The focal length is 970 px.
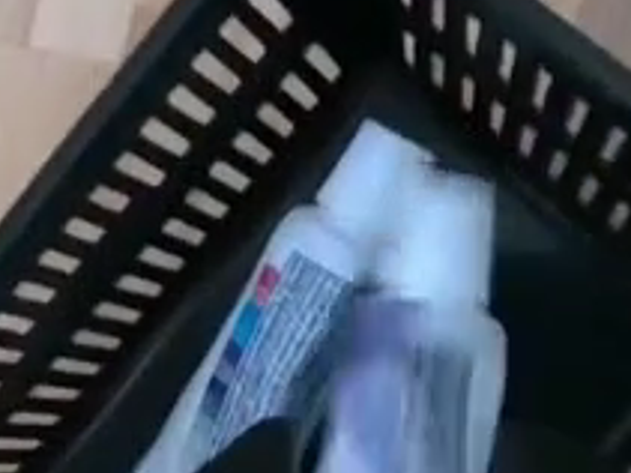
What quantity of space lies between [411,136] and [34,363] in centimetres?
8.3

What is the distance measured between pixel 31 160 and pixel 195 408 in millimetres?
71

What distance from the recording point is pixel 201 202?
185 millimetres

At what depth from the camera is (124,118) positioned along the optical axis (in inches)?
5.91

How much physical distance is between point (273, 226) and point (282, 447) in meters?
0.100

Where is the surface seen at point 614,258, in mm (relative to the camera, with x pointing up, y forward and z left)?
(-4, 177, -55)

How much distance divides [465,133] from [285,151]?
34 mm

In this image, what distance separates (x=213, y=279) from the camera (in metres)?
0.196

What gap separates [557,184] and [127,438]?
0.325 feet

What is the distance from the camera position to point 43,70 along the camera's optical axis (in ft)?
0.705

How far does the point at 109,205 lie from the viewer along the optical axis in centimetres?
17.3

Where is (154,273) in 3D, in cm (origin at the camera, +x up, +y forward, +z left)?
(-0.7, 18.4, 3.1)

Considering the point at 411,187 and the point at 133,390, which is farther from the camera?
the point at 133,390

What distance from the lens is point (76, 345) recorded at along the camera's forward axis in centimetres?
18.1

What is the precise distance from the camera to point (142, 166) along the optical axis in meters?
0.174

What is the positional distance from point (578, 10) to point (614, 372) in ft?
0.228

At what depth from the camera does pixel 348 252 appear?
0.556 feet

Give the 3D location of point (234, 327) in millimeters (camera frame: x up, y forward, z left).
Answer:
(-17, 177, 15)

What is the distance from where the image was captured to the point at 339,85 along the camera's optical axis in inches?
7.32
